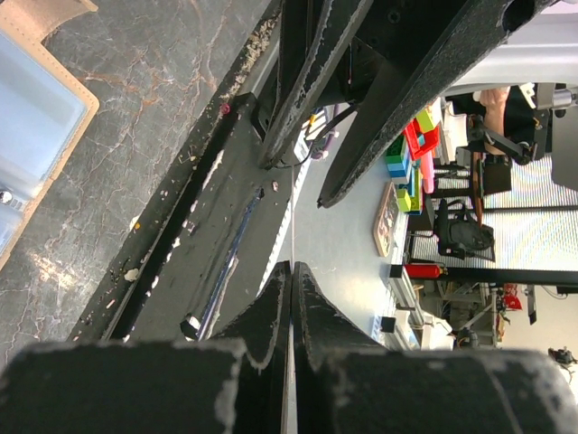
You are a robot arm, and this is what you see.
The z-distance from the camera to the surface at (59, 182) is 21.7 cm.
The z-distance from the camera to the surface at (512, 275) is 388.0 cm.
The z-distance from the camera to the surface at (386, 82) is 13.8 cm.
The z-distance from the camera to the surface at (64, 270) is 21.8 cm.
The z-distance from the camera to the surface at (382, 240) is 71.2 cm.
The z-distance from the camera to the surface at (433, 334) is 91.5 cm.
